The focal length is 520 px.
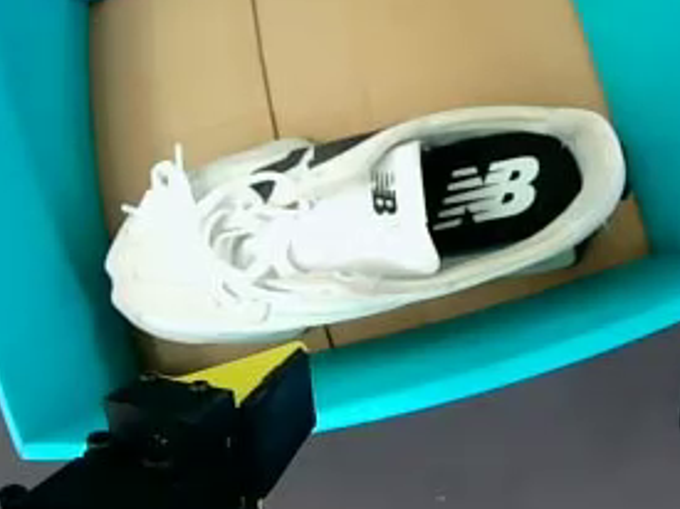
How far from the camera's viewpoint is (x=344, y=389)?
0.212 metres

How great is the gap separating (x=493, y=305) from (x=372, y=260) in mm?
125

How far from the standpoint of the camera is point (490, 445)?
313mm

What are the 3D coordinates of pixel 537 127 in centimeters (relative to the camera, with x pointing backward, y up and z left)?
(-20.7, 5.5, -8.4)

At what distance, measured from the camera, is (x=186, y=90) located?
33.6 centimetres

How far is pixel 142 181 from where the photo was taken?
0.346 meters

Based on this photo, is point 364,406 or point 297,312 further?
point 297,312

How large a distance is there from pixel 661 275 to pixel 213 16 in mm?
322

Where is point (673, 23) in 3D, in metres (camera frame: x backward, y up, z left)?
(-0.177, 0.101, -0.143)

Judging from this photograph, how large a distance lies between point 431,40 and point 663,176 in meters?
0.165

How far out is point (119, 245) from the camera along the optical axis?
0.927 feet

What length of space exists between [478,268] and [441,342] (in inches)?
2.01

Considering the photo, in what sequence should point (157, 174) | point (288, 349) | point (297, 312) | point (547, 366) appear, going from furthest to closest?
point (157, 174) → point (297, 312) → point (547, 366) → point (288, 349)

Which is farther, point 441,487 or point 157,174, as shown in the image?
point 441,487

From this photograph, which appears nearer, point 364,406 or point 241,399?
point 241,399

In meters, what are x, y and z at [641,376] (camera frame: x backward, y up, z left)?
(-0.291, -0.087, -0.187)

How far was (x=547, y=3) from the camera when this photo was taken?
28.7 centimetres

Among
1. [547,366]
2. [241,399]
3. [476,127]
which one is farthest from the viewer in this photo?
[476,127]

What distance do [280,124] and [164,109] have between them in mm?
89

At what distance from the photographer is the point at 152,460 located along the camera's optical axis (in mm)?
74

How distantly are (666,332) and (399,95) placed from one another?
0.759ft

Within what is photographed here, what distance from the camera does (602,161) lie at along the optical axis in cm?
18.1

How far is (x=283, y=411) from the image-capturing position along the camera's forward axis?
0.353 feet
